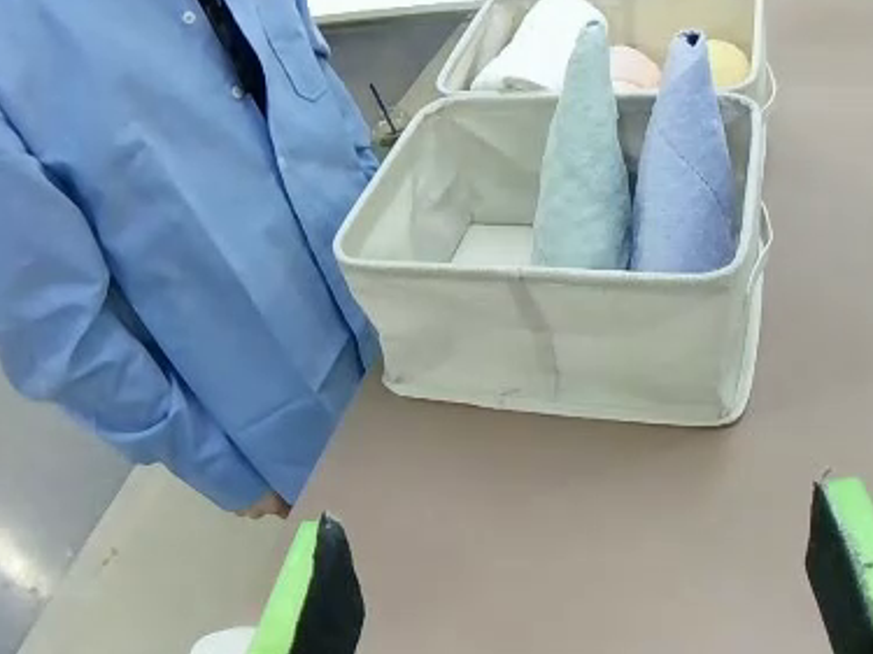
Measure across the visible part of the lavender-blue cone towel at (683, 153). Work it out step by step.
Physical size ~ 6.0 cm
Endpoints: (643, 152), (727, 155)
Size in pixels = sqrt((727 - 643)**2 + (155 - 152)**2) = 84 px
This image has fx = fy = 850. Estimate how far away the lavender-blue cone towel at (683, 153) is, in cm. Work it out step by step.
Distance from the camera = focal length * physical size / size in pixels = 850 * 6.0 / 84 = 60.7 cm
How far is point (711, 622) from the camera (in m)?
0.462
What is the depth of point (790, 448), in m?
0.543
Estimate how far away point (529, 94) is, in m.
0.683
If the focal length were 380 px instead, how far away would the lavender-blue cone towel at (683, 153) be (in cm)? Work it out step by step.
Distance from the camera = focal length * physical size / size in pixels = 380 * 6.0 / 84 = 27.1 cm
